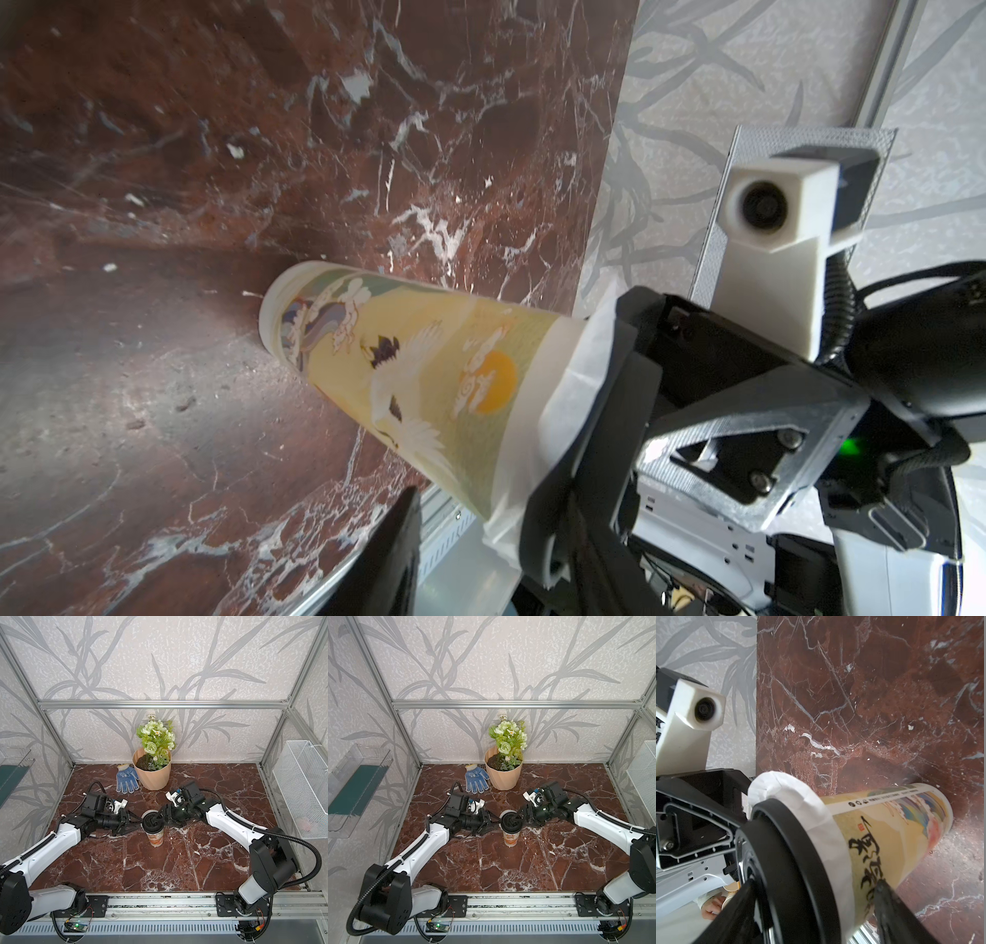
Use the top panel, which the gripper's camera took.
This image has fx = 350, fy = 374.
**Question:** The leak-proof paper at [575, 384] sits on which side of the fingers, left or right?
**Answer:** Right.

